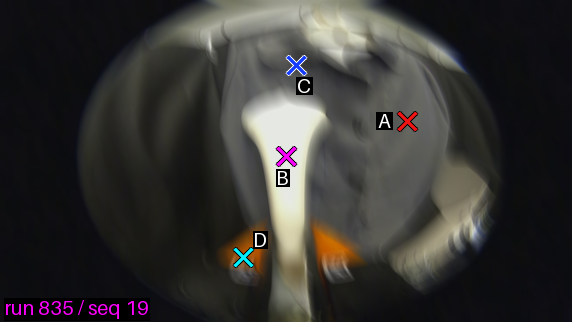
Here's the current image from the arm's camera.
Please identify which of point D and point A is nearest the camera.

point D

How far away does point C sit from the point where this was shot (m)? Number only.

0.159

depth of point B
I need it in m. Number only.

0.132

